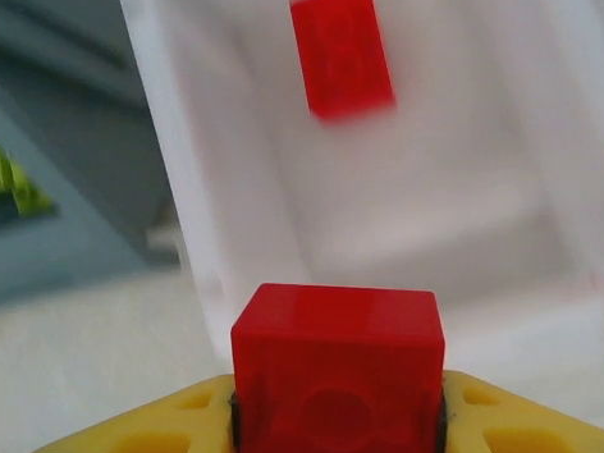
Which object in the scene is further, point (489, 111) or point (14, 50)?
point (489, 111)

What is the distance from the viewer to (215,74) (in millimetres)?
171

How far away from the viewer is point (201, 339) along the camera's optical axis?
228 mm

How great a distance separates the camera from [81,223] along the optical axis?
168mm

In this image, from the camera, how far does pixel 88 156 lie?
0.16 m

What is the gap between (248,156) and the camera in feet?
0.61

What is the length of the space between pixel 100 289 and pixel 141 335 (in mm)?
30

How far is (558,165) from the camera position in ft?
0.61

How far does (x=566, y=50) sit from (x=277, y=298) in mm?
94

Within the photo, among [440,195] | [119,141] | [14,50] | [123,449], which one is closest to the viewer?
[123,449]

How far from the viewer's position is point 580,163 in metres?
0.18

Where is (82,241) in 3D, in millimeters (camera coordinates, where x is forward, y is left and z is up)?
(176, 75, -5)

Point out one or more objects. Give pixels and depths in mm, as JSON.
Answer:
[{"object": "held red brick", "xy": [335, 351], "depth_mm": 72}, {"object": "white bin", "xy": [526, 95], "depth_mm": 190}]

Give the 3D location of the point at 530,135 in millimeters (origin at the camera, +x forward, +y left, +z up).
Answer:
(190, -89, 36)

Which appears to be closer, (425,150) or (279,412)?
(279,412)

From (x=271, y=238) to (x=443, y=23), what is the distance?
0.11 metres

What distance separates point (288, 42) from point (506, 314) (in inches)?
5.64

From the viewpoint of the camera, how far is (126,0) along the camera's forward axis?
0.495 ft
